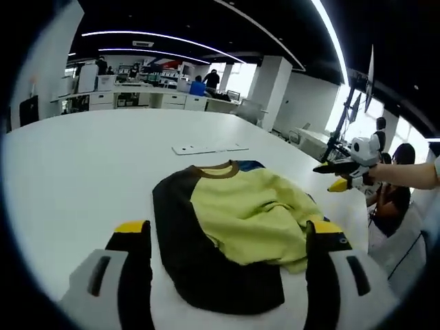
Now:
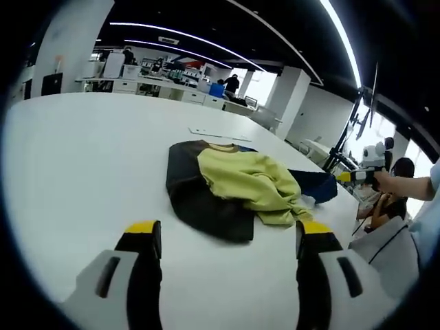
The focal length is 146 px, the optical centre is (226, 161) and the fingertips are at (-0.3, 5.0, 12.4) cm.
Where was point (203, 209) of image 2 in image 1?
[219, 287]
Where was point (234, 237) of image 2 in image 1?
[262, 307]
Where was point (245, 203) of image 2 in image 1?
[268, 262]
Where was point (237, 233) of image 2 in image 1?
[264, 301]
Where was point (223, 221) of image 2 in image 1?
[246, 293]
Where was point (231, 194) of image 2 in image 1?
[250, 258]
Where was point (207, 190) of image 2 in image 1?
[218, 254]
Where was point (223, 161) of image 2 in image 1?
[225, 195]
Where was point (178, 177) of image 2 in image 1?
[175, 247]
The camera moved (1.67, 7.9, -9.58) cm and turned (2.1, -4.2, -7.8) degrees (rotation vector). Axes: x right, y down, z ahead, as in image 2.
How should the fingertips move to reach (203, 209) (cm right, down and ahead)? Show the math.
Match in image 1: (219, 287)
Lens distortion: too large to triangulate
Depth by eye: about 21.5 cm
Right of the camera: about -3.6 cm
Down from the camera: about 7.4 cm
From the fingertips = (right, down, depth) - fingertips = (-3.6, 7.4, 21.5) - (-0.3, 5.0, 12.4) = (-3.3, 2.4, 9.1) cm
Would the fingertips close on that exact spot? no
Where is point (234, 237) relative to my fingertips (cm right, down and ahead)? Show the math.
Match in image 1: (262, 307)
Lens distortion: too large to triangulate
Depth by eye: about 19.3 cm
Right of the camera: about 1.2 cm
Down from the camera: about 11.2 cm
From the fingertips = (right, down, depth) - fingertips = (1.2, 11.2, 19.3) - (-0.3, 5.0, 12.4) = (1.5, 6.2, 6.9) cm
Would the fingertips close on that exact spot? no
